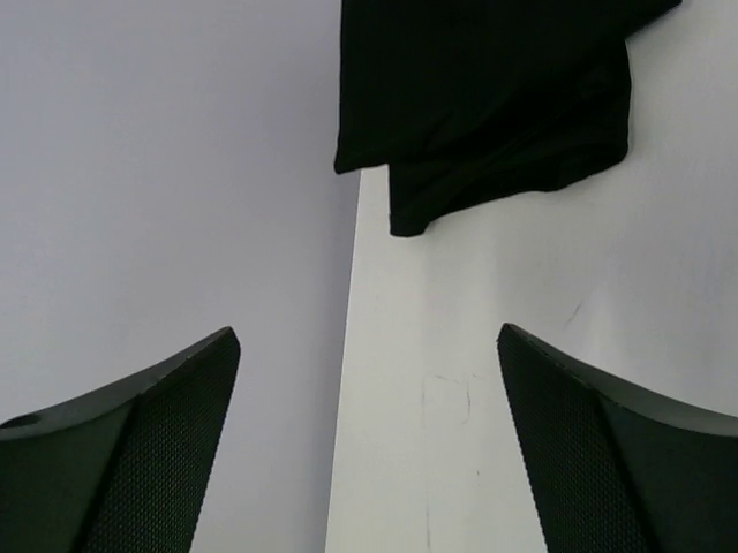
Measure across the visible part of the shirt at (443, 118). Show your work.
Real size ~ 15.3 cm
Edge pixels: (340, 118), (627, 118)
Size in pixels = 627 - 340 = 287 px
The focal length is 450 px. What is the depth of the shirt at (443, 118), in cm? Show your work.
Distance = focal length * real size / size in pixels = 450 * 15.3 / 287 = 24.0 cm
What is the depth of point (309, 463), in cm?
41.1
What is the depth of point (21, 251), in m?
0.286
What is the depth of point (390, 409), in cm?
33.4
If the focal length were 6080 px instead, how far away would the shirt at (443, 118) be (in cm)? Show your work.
Distance = focal length * real size / size in pixels = 6080 * 15.3 / 287 = 324.1 cm
